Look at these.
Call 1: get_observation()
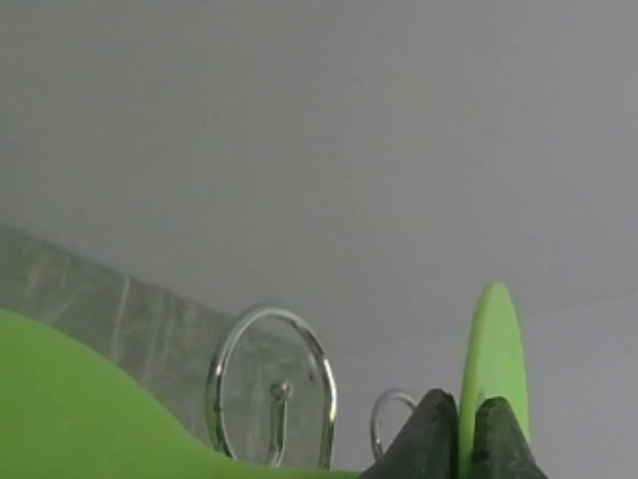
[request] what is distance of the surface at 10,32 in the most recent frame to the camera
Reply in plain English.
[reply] The depth of the surface at 10,32 in the most recent frame is 46.0 centimeters.
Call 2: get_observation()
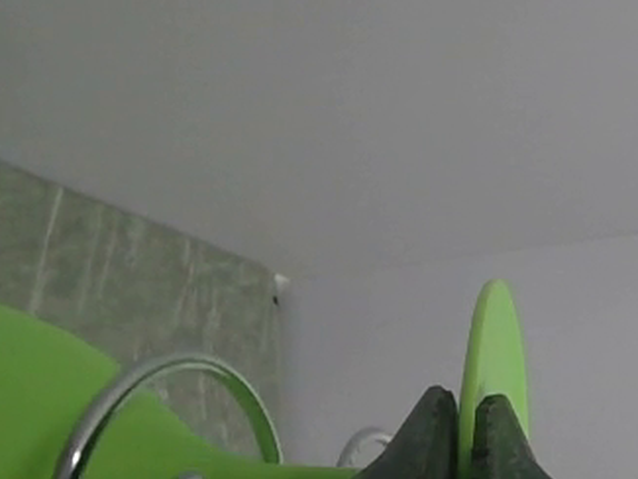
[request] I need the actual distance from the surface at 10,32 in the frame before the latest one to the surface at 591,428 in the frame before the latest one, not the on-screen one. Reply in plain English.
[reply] The real-world distance between the surface at 10,32 in the frame before the latest one and the surface at 591,428 in the frame before the latest one is approximately 70.1 centimeters.
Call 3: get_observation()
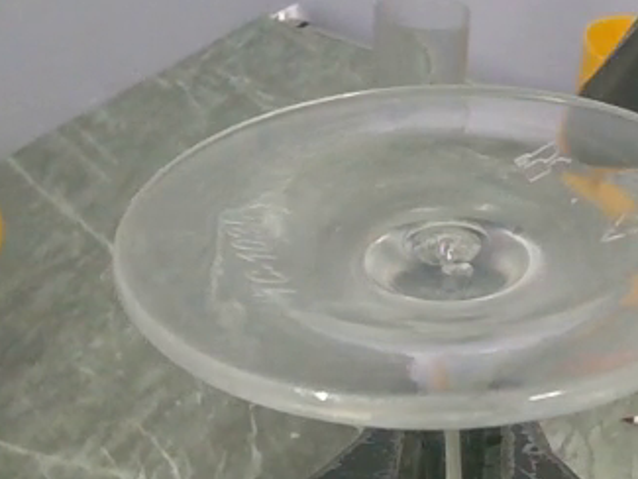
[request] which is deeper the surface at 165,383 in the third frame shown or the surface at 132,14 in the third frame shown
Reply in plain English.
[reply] Seen from the camera, of the surface at 165,383 in the third frame shown and the surface at 132,14 in the third frame shown the further one is the surface at 132,14 in the third frame shown.
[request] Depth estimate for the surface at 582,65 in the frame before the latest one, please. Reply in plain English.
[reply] Relative to the camera, the surface at 582,65 in the frame before the latest one sits at a depth of 48.6 centimeters.
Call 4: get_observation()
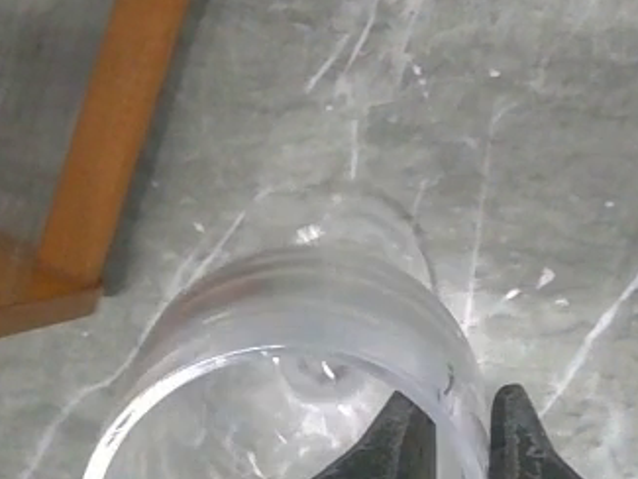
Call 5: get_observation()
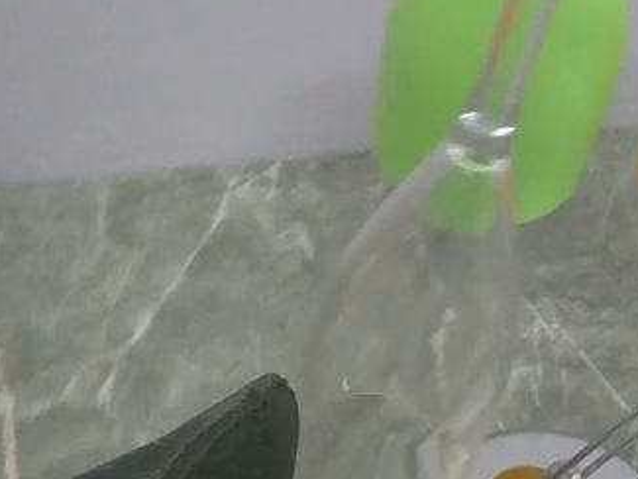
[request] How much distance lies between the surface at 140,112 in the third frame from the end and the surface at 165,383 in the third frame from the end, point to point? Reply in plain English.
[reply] distance from the surface at 140,112 in the third frame from the end to the surface at 165,383 in the third frame from the end is roughly 31.9 centimeters
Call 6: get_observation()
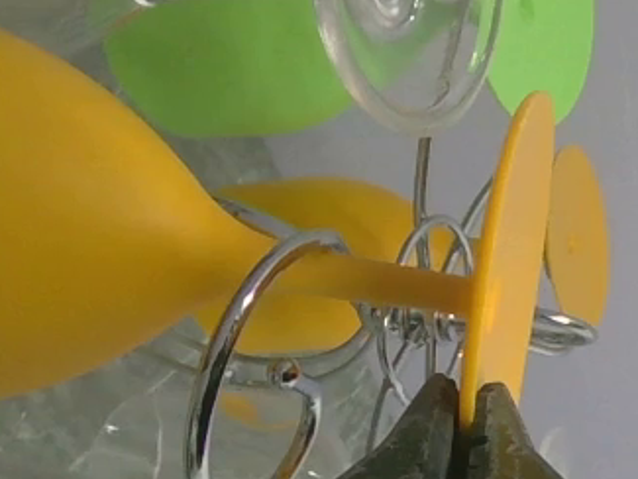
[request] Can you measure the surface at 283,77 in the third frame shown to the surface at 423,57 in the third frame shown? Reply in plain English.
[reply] The real-world distance between the surface at 283,77 in the third frame shown and the surface at 423,57 in the third frame shown is approximately 37.8 centimeters.
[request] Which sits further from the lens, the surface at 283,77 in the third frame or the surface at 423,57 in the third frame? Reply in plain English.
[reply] Comparing the surface at 423,57 in the third frame with the surface at 283,77 in the third frame, the object at greater depth is the surface at 283,77 in the third frame.
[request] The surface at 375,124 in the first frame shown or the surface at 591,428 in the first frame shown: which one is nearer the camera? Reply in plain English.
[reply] In the comparison between the surface at 375,124 in the first frame shown and the surface at 591,428 in the first frame shown, the closer to the camera is the surface at 375,124 in the first frame shown.
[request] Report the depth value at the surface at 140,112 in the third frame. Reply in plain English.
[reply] From the lens, the surface at 140,112 in the third frame is about 79.4 centimeters away.
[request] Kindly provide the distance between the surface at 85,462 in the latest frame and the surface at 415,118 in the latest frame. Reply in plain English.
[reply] The surface at 85,462 in the latest frame and the surface at 415,118 in the latest frame are 44.5 centimeters apart.
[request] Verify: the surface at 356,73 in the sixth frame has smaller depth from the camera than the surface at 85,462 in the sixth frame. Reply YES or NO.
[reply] YES
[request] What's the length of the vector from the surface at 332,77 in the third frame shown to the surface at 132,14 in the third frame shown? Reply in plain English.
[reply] Going straight from the surface at 332,77 in the third frame shown to the surface at 132,14 in the third frame shown covers 18.1 centimeters.
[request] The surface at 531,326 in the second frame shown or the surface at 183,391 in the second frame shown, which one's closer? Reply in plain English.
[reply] In the depth comparison of the surface at 183,391 in the second frame shown and the surface at 531,326 in the second frame shown, the closer one is the surface at 183,391 in the second frame shown.
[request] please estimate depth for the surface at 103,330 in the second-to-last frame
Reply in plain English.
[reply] Measured from the camera, the surface at 103,330 in the second-to-last frame is 45.4 centimeters away.
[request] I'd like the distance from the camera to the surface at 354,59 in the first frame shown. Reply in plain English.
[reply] The depth of the surface at 354,59 in the first frame shown is 49.2 centimeters.
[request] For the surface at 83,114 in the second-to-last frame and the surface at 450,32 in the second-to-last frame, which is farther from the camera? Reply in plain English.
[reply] Of the surface at 83,114 in the second-to-last frame and the surface at 450,32 in the second-to-last frame, the one farther from the camera is the surface at 83,114 in the second-to-last frame.
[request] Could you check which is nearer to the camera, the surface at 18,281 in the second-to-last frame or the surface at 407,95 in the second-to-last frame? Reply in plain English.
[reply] Comparing how far the surface at 18,281 in the second-to-last frame and the surface at 407,95 in the second-to-last frame are from the camera, the nearer is the surface at 407,95 in the second-to-last frame.
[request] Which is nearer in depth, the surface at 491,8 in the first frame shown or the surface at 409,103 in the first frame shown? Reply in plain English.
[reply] Of the surface at 491,8 in the first frame shown and the surface at 409,103 in the first frame shown, the shallower in depth is the surface at 491,8 in the first frame shown.
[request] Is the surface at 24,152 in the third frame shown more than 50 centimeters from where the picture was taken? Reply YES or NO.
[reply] YES
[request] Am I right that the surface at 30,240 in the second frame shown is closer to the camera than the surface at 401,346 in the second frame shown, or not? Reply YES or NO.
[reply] YES
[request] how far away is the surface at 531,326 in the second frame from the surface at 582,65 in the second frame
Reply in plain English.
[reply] The actual distance between the surface at 582,65 in the second frame and the surface at 531,326 in the second frame is close to 43.3 centimeters.
